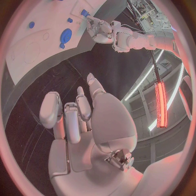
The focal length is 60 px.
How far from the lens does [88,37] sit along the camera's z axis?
0.369 metres

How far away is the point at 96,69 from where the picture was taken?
103.8cm

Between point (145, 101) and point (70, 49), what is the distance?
280.0cm

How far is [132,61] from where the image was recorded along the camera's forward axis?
95.5cm

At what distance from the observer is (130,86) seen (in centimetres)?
126.5

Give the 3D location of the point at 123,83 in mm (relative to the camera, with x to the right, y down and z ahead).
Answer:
(657, -286, 1216)

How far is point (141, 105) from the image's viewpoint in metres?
2.173

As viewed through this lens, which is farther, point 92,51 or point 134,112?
point 134,112

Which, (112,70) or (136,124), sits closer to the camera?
(112,70)

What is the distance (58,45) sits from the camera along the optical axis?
18.4cm

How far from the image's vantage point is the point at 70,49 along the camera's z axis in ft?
1.026

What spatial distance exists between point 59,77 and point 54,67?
167 millimetres

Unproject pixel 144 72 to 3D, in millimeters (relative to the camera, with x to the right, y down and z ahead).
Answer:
(2591, -1080, 2184)

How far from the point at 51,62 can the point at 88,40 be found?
14.70 inches

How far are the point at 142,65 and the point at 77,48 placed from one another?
1.470 metres

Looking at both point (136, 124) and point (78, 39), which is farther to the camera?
point (136, 124)

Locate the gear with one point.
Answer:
(65, 36)

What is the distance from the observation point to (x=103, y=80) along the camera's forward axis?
3.831ft

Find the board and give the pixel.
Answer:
(24, 53)
